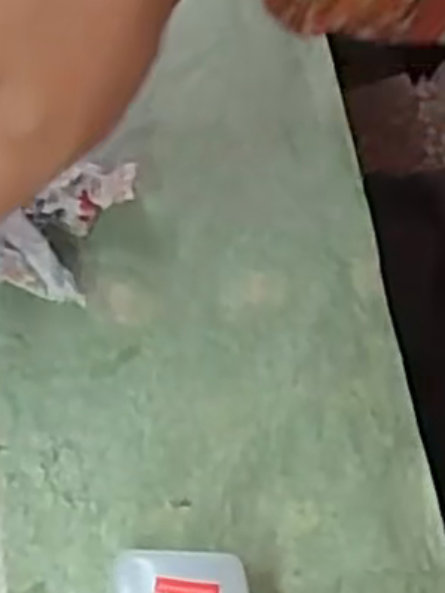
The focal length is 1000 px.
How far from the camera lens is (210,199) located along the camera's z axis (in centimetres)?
37.7

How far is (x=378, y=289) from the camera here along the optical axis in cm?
37.1

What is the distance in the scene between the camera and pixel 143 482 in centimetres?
33.7

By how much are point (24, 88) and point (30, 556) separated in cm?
16.2

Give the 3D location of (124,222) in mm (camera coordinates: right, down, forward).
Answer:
(-36, -27, 366)

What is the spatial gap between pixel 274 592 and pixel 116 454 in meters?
0.069

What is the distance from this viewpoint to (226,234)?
373 mm

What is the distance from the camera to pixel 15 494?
0.331 m

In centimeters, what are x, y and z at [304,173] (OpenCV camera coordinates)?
(3.0, -4.6, 38.5)

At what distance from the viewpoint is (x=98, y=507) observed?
13.06 inches

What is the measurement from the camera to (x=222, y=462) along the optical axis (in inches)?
13.50

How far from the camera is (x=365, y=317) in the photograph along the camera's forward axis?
14.46 inches

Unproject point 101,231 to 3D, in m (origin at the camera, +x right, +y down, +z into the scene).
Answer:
(-0.044, -0.024, 0.363)

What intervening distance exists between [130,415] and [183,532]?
0.044 m

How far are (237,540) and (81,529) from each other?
5.3cm

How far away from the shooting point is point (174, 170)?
0.379 meters

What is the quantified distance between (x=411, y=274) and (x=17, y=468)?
0.207 metres
